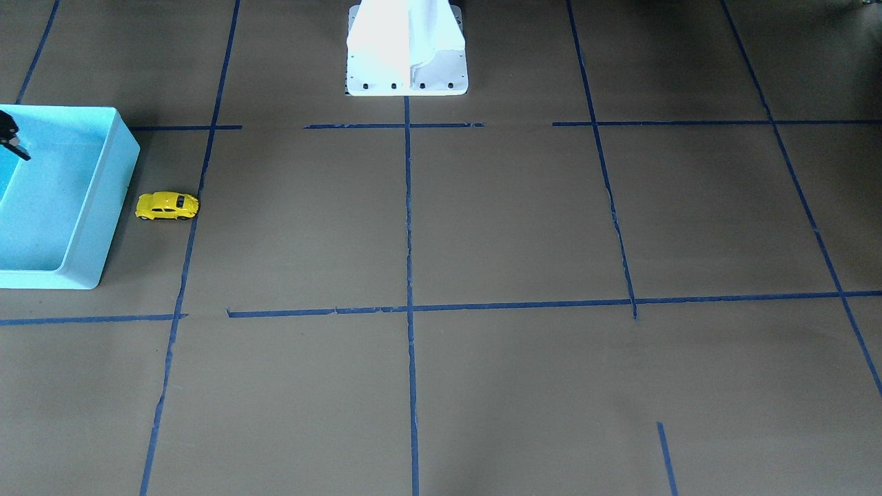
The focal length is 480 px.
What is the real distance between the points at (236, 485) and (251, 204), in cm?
48.2
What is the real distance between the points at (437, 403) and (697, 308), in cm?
49.5
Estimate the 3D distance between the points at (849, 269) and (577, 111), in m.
0.603
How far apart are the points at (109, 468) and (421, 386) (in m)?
0.481
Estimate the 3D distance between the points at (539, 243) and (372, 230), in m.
0.316
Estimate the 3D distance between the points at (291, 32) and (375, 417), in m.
0.864
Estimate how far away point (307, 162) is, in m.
0.950
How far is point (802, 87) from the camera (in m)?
1.090
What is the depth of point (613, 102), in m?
1.050
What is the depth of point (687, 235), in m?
0.919
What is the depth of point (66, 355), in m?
0.777
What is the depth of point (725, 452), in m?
0.758
